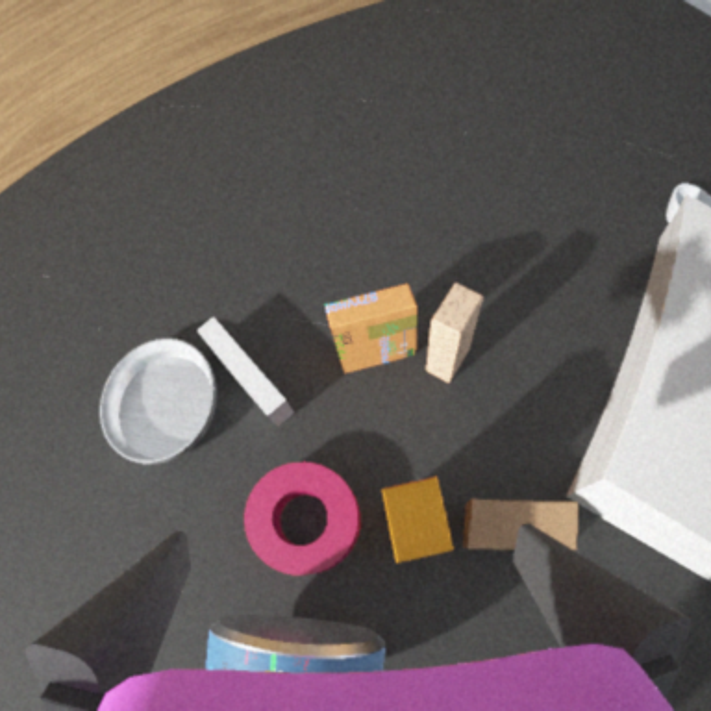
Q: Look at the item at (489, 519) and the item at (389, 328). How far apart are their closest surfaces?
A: 0.10 m
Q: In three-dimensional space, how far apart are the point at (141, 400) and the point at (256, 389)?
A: 0.10 m
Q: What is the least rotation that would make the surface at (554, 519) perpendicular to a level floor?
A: 90 degrees
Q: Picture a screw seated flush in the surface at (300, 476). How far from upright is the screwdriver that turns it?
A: 0 degrees
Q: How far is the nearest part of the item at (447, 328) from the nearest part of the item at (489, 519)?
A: 0.08 m
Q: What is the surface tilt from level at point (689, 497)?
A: 0 degrees
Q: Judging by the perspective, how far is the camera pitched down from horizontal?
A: 64 degrees
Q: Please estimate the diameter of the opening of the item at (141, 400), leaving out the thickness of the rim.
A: 0.09 m
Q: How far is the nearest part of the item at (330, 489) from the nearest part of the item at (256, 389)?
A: 0.03 m
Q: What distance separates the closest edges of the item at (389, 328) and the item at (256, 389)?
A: 0.04 m
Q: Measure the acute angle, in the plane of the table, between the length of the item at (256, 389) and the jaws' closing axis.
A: 50 degrees
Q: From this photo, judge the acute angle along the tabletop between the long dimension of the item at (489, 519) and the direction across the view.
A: 6 degrees
